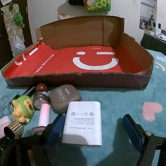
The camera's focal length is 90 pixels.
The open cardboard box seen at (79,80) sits 15.4cm from the camera.
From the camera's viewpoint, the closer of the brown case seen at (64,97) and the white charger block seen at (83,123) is the white charger block.
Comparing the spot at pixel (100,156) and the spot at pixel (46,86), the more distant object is the spot at pixel (46,86).
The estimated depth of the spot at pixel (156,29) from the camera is 76.6cm.
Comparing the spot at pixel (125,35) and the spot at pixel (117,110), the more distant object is the spot at pixel (125,35).
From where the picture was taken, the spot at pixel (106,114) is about 12.3cm away.
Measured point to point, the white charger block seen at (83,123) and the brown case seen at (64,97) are 5.5cm apart.
